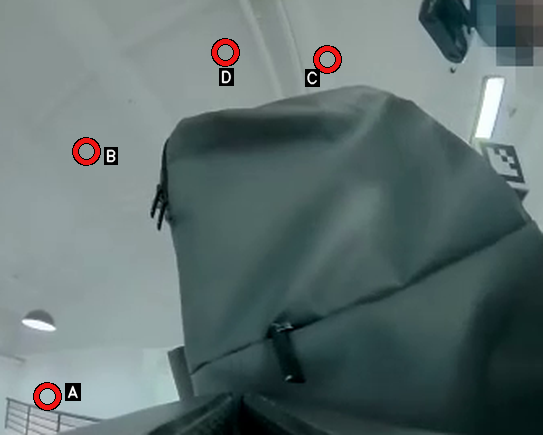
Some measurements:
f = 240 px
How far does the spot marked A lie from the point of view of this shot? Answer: 2.90 meters
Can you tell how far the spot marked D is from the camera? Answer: 1.84 meters
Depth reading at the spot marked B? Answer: 2.15 meters
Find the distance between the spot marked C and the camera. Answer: 1.88 meters
